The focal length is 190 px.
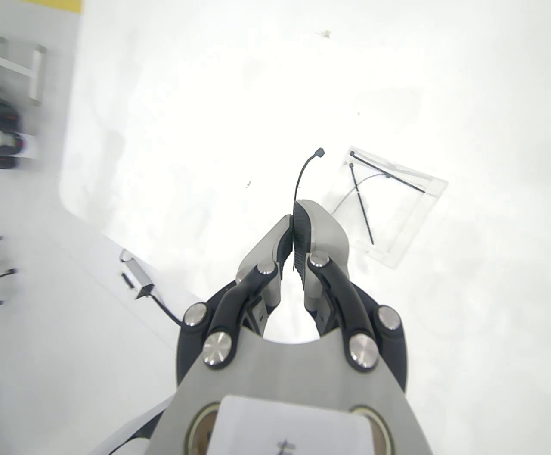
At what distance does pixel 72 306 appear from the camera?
1.696 metres

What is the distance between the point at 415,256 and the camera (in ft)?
0.699

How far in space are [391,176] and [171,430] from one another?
24.0 centimetres

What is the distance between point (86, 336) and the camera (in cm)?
165.1

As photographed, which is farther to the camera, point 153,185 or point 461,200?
point 153,185

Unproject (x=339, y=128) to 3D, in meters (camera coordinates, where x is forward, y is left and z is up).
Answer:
(0.232, -0.058, 0.103)

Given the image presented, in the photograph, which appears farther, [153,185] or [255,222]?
[153,185]

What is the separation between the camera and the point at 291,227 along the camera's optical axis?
117 mm

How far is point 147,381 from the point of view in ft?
4.612

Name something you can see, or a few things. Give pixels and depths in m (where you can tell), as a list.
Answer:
- zip tie (301, 175)
- counter (193, 107): 0.303 m

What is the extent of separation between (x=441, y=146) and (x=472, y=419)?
11.53 inches

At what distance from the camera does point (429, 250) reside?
8.20 inches

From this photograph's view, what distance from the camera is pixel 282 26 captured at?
0.248 m

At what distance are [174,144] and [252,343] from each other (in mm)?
355

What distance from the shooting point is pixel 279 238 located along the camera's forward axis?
0.341 feet

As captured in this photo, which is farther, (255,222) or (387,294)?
(255,222)

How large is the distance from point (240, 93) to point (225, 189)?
14.0 centimetres

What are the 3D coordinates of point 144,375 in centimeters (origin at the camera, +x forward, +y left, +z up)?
(141.5, 108.9, -120.0)
